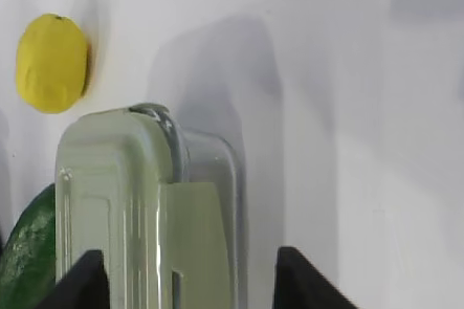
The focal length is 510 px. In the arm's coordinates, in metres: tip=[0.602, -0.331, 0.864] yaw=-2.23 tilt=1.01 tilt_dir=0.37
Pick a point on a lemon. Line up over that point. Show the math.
Lemon: at (51, 61)
Where the gripper would land: (392, 255)
Offset right in the image: about -0.216 m
Offset up in the image: about 0.104 m
Image right, in the arm's axes = (cos(yaw), sin(yaw)) = (cos(-2.23), sin(-2.23)) = (-0.612, -0.790)
Image up, in the arm's axes = (-sin(yaw), cos(yaw)) = (0.790, -0.612)
Move = offset right * image right + offset up * image up = -0.216 * (-0.612, -0.790) + 0.104 * (0.790, -0.612) = (0.214, 0.107) m
Target = tip + move = (0.602, -0.331) + (0.214, 0.107) = (0.816, -0.224) m
Distance to move = sqrt(0.214^2 + 0.107^2) = 0.239 m
Already lined up (within 0.02 m)? 0.239 >= 0.02, so no
